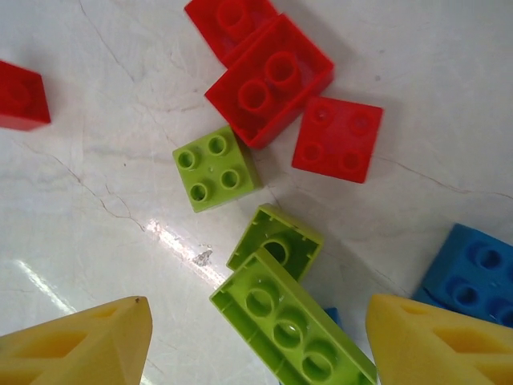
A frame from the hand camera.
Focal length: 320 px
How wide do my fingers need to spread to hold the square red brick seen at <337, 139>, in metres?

0.030 m

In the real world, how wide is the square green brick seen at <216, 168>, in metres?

0.034 m

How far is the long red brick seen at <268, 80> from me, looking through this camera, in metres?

0.134 m

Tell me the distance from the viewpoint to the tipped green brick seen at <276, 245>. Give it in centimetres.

13.9 cm

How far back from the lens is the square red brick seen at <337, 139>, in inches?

5.1 in

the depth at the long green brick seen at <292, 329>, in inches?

5.0 in

